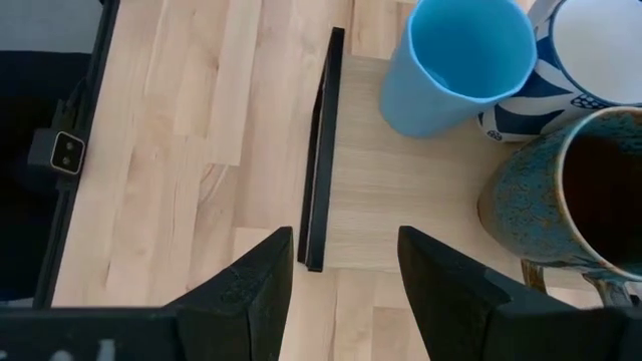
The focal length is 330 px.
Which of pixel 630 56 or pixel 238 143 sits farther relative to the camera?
pixel 238 143

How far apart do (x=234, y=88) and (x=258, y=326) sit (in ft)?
1.411

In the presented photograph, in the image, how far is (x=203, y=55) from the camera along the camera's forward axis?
0.456 metres

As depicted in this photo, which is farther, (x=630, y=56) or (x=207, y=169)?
(x=207, y=169)

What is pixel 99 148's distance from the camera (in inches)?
16.34

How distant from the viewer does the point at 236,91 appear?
44.9cm

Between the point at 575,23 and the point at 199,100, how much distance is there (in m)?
0.404

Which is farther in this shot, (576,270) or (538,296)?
(576,270)

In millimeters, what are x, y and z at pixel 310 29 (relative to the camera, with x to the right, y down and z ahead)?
(-13, -228, 479)

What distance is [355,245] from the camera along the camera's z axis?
10.88 inches

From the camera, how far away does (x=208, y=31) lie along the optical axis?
46.4 cm

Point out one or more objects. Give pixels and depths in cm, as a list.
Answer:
- dark speckled mug [587,191]: 25.1 cm

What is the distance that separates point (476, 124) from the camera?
0.308 metres

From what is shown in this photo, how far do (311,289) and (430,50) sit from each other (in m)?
0.297

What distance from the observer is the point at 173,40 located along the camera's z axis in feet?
1.496

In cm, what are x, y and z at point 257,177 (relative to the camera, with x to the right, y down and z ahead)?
(-8.2, -0.7, 42.9)

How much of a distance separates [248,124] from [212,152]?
61 mm

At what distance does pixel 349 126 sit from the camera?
11.65 inches
